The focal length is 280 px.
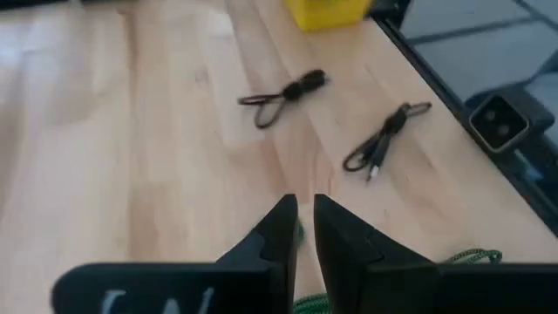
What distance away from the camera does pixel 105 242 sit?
0.233m

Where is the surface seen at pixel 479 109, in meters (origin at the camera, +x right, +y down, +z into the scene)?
(0.190, -0.048, 0.269)

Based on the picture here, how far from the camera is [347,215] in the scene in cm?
8.4

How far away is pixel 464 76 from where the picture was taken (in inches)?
55.45

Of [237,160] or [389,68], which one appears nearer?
[237,160]

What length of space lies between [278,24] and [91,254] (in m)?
0.350

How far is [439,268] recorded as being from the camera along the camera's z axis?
35mm

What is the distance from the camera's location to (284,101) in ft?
1.030

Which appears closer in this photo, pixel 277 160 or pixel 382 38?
pixel 277 160

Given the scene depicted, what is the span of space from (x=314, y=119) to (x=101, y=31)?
0.331m

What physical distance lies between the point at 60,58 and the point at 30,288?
11.43 inches

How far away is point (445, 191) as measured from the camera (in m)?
0.255

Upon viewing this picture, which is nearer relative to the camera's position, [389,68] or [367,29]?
[389,68]

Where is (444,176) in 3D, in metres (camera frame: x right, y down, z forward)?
(0.153, 0.016, 0.263)

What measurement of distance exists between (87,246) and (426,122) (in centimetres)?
34.0

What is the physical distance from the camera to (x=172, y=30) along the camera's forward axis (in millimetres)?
391

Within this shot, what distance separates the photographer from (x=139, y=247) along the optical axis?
23.1 centimetres
